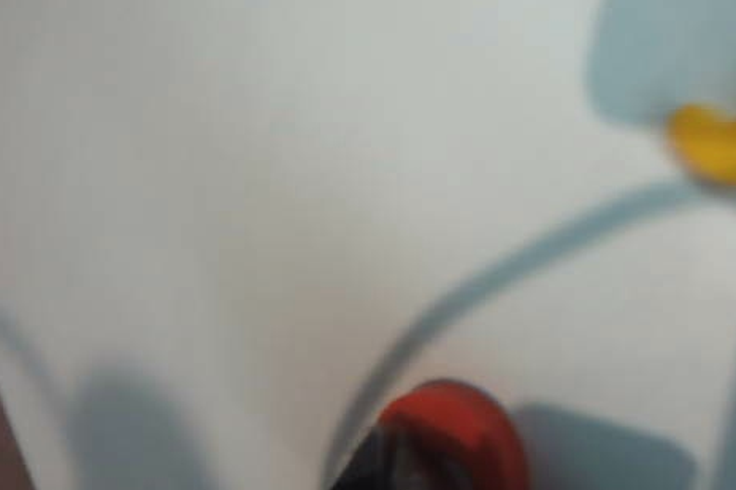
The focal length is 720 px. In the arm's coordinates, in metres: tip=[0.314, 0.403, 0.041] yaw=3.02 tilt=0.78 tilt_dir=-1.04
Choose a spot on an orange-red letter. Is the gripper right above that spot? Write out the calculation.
Orange-red letter: pixel (471, 449)
Going straight down, the gripper lands at: (399, 446)
Error right in the picture ≈ 0.012 m
Error up in the picture ≈ 0.002 m
Picture right, in the arm's axes = (cos(yaw), sin(yaw)) = (cos(3.02), sin(3.02)) = (-0.993, 0.121)
Picture up, in the arm's axes = (-sin(yaw), cos(yaw)) = (-0.121, -0.993)
Move = error right * picture right + error up * picture up = 0.012 * (-0.993, 0.121) + 0.002 * (-0.121, -0.993) = (-0.012, -0.001) m
Goal = tip + move = (0.314, 0.403) + (-0.012, -0.001) = (0.302, 0.402) m
Distance to move = sqrt((-0.012)^2 + (-0.001)^2) = 0.012 m
Lined up (within 0.02 m)? 0.012 < 0.02, so yes
